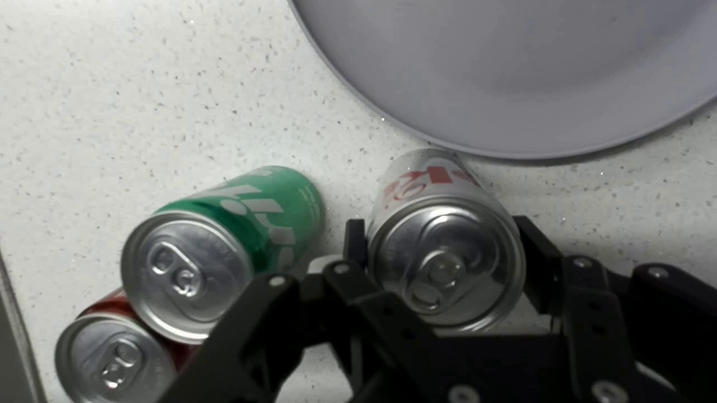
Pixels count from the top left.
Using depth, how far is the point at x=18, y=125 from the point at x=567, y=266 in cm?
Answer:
roughly 32.0 centimeters
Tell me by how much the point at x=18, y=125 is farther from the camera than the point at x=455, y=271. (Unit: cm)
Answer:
roughly 12.0 centimeters
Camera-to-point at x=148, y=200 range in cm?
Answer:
roughly 26.2 centimeters
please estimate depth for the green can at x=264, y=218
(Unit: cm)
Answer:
roughly 17.2 centimeters
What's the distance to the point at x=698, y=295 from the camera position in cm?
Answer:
roughly 10.7 centimeters
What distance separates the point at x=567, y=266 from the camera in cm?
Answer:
roughly 12.5 centimeters
